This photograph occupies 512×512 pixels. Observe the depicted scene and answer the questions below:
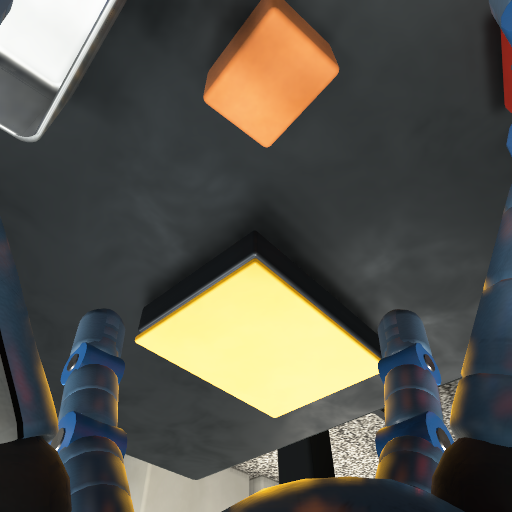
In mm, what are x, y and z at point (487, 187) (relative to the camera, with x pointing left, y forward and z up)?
(-143, 269, 42)

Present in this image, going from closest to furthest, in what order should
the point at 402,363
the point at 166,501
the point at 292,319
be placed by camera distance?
the point at 402,363
the point at 292,319
the point at 166,501

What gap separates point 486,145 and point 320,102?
0.101m

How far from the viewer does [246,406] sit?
450mm

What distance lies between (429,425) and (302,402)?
0.265 metres

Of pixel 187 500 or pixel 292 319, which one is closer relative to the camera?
pixel 292 319

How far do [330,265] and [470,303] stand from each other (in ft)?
0.405

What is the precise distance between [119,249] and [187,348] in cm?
8.8

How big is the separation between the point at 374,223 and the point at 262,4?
152mm

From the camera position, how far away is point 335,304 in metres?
0.327

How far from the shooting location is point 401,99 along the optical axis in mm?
230

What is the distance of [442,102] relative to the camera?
23.2 cm

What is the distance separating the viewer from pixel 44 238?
0.293 m

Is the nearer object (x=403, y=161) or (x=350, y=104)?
(x=350, y=104)

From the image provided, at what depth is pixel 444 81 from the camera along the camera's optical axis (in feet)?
0.735

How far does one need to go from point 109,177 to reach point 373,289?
8.04 inches

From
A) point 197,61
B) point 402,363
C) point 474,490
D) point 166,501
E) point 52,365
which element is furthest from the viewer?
point 166,501

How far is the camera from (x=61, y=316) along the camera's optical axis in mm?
349

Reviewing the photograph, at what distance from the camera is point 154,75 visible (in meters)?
0.221

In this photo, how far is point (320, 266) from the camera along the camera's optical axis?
0.314 m

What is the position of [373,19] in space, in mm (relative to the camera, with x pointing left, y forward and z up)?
(-55, 204, 111)

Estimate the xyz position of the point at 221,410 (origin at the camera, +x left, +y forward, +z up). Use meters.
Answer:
(0.036, 0.455, -0.162)

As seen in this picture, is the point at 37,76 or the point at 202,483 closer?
the point at 37,76
